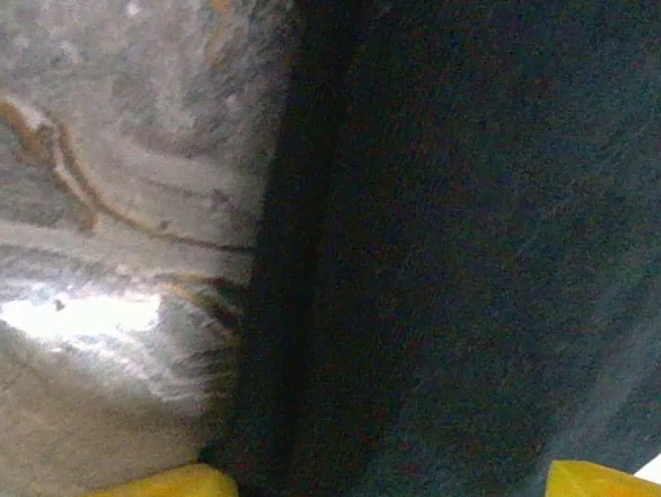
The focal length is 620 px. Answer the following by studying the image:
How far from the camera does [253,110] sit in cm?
6.9

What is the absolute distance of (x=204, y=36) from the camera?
6.2cm

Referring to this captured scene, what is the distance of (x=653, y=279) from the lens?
0.431ft

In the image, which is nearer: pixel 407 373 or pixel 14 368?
pixel 14 368

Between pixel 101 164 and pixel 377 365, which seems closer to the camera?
pixel 101 164

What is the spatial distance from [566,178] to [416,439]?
0.050 meters

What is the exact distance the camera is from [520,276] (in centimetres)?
10.2

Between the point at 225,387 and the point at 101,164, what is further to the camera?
the point at 225,387

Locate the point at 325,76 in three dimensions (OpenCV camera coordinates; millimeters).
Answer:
(0, -19, 70)

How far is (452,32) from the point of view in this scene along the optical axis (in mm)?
72

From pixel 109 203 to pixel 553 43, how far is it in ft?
0.201

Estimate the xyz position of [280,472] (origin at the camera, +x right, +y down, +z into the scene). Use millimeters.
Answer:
(-8, 34, 93)

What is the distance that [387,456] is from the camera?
0.330 feet

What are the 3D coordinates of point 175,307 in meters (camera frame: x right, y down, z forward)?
(-0.018, 0.007, 0.075)

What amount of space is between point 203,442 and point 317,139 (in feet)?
0.154

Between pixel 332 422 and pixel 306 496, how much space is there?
0.014m

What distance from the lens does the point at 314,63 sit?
0.069 m

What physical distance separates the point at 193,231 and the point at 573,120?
0.060 meters

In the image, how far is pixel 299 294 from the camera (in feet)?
0.269

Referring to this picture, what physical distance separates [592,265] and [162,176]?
0.268ft

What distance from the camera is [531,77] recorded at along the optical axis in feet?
0.275
